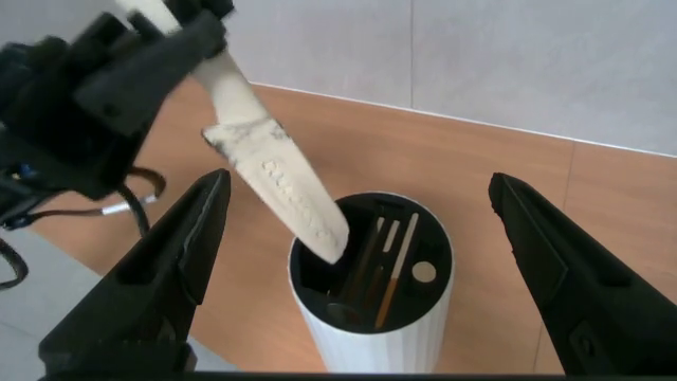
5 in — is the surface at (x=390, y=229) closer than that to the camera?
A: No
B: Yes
A
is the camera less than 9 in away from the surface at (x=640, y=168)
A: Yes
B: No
B
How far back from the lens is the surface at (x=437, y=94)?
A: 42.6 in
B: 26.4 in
B
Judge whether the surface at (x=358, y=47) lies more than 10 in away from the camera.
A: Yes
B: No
A
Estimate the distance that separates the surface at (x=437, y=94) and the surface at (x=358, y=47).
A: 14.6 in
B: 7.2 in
B
